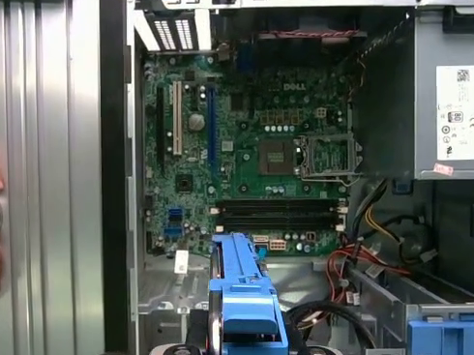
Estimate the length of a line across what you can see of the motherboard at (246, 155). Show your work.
Physical size ~ 24.6 cm
Opposite edges: (146, 154), (358, 157)
Size in pixels = sqrt((358 - 146)**2 + (157 - 154)**2) = 212 px
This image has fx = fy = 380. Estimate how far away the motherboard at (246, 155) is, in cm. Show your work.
Distance = focal length * physical size / size in pixels = 380 * 24.6 / 212 = 44.1 cm
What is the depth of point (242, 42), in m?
0.380
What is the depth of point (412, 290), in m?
0.395
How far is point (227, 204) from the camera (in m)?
0.457
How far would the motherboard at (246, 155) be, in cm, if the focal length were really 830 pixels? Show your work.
Distance = focal length * physical size / size in pixels = 830 * 24.6 / 212 = 96.3 cm
